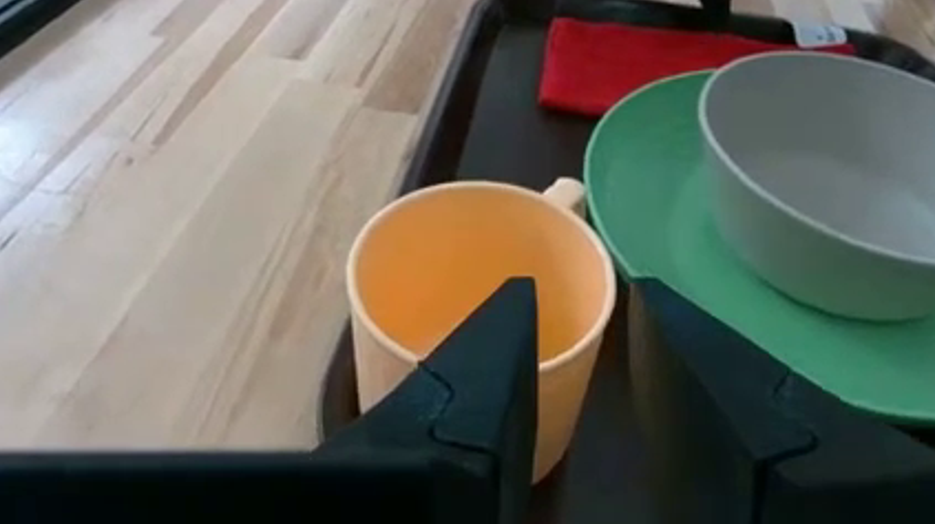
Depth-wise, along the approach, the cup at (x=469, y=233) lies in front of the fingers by 150 millimeters.
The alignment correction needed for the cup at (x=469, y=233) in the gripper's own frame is 32 millimeters left and 50 millimeters down.
